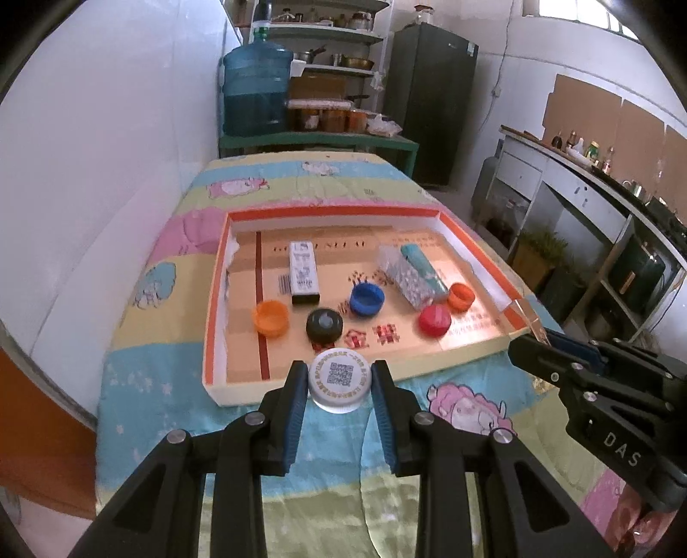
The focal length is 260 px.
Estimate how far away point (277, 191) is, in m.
0.420
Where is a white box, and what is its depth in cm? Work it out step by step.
Location: (304, 272)
Opposite edges: (288, 274), (317, 271)
Size in pixels = √((317 − 288)² + (274 − 271)²) = 29 px
True size ≈ 2.7 cm
Distance = focal length × true size ÷ size in pixels = 260 × 2.7 ÷ 29 = 24.2 cm
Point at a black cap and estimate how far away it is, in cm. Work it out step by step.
Location: (325, 324)
Opposite edges: (305, 326), (342, 326)
Size in pixels = 342 − 305 = 37 px
True size ≈ 2.9 cm
Distance = focal length × true size ÷ size in pixels = 260 × 2.9 ÷ 37 = 20.4 cm
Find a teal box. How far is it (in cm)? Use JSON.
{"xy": [423, 266], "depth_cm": 27.3}
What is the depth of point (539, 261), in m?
1.013
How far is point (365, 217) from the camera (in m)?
0.338
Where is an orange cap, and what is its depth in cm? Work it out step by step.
Location: (270, 317)
Opposite edges: (252, 319), (289, 319)
Size in pixels = 289 − 252 = 37 px
True size ≈ 3.0 cm
Distance = focal length × true size ÷ size in pixels = 260 × 3.0 ÷ 37 = 21.1 cm
